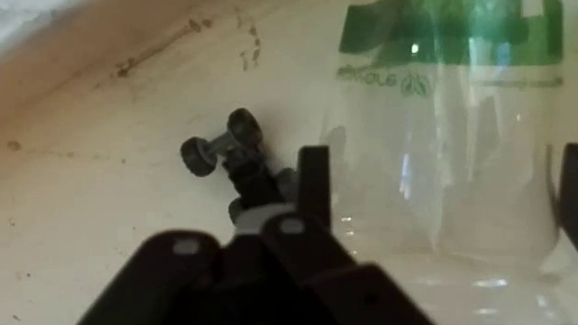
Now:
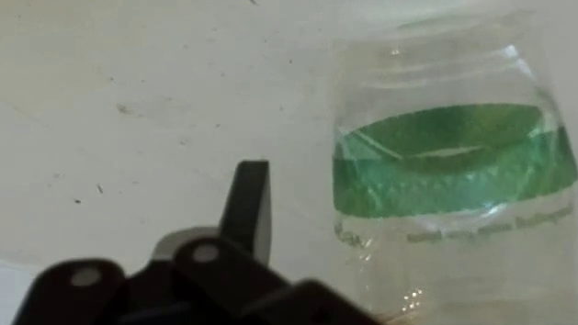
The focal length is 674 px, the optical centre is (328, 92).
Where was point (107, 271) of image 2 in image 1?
on the gripper
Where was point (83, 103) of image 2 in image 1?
out of view
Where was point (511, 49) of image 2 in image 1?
hidden
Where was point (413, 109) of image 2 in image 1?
out of view
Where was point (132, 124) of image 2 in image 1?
out of view
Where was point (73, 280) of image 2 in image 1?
on the gripper
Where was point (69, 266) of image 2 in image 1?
on the gripper
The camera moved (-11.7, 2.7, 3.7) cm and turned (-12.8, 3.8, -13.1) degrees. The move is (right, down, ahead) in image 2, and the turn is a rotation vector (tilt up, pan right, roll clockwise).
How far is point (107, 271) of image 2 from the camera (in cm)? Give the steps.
Match in image 1: it moves with the camera, so can't triangulate
Estimated depth ~ 10.9 cm
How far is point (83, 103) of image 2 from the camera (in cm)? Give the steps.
Match in image 1: out of view, so can't triangulate
Estimated depth ~ 23.2 cm
